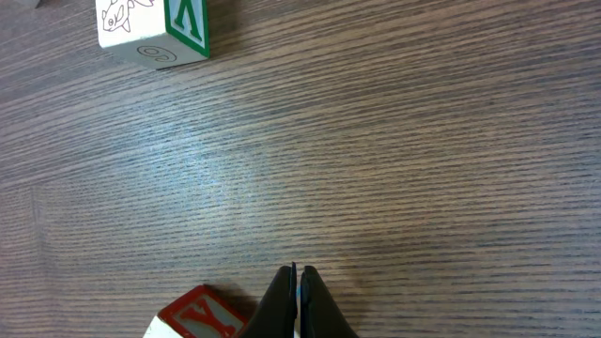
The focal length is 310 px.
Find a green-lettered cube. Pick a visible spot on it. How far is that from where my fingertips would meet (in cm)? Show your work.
Where the fingertips would meet: at (296, 280), depth ≈ 9.5 cm
Green-lettered cube: at (154, 34), depth ≈ 10.8 cm
Ahead = object depth − fingertip depth = 10.8 − 9.5 = 1.3 cm
Right of the fingertips ≈ -5.1 cm
Down from the fingertips ≈ -8.3 cm
Distance = √(ahead² + right² + down²) = √(1.3² + (-5.1)² + (-8.3)²) = 9.8 cm
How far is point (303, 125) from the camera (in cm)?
12.5
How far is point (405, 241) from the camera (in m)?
0.116
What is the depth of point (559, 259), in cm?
10.3
